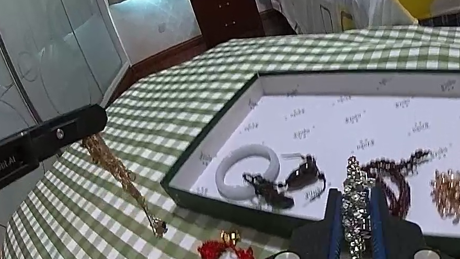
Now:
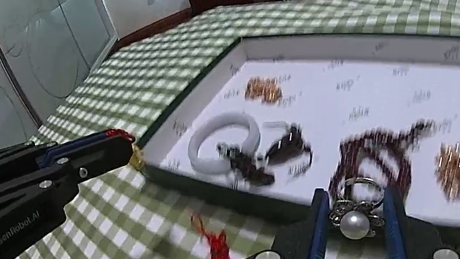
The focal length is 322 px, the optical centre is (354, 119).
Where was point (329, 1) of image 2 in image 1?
[336, 36]
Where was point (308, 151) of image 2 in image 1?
[322, 178]
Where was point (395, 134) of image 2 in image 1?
[397, 162]
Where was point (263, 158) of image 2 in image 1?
[283, 184]
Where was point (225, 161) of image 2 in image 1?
[250, 188]
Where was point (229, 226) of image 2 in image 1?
[255, 243]
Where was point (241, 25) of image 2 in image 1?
[255, 60]
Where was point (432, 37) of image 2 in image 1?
[430, 72]
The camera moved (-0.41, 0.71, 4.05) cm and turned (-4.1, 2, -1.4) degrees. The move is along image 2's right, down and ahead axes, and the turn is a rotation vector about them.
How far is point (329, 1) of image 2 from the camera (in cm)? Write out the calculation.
Match in image 1: (336, 36)
Lens distortion: too large to triangulate
Depth by eye ≈ 52.2 cm
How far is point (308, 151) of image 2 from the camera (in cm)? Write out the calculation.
Match in image 1: (322, 178)
Lens distortion: small
Without the rotation = (322, 178) rotated by (4.1, -2, 1.4) degrees = (310, 154)
Parallax in y = 154 - 151 = 3 px, too small to triangulate
Depth by eye ≈ 25.3 cm
